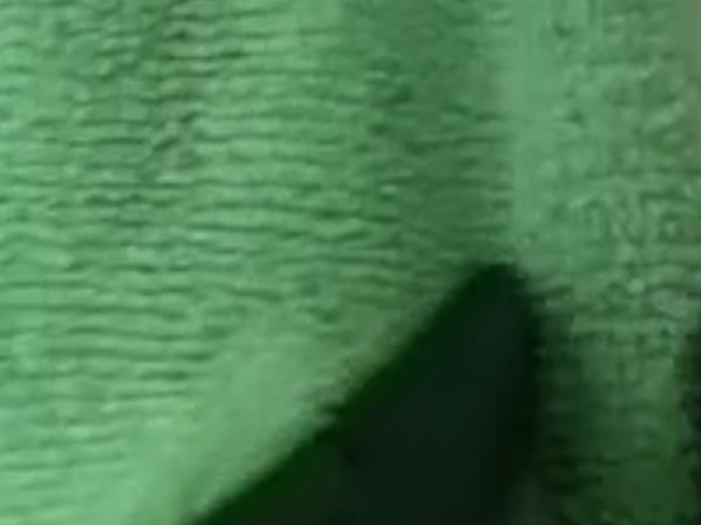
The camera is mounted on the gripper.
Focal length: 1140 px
I'd like the distance from the camera to pixel (681, 435). [millimeters]
Answer: The picture puts pixel (681, 435) at a depth of 95 millimeters.
Could you estimate how far pixel (29, 82) is from the camera in millimeters?
Answer: Pixel (29, 82) sits 109 millimeters from the camera.
Pixel (121, 251) is how far from pixel (681, 435) in millimeters?
Answer: The direct distance between pixel (681, 435) and pixel (121, 251) works out to 52 millimeters.
Give the depth of pixel (15, 473) relative to the camera. [millimeters]
Answer: Judging by eye, pixel (15, 473) is 109 millimeters from the camera.
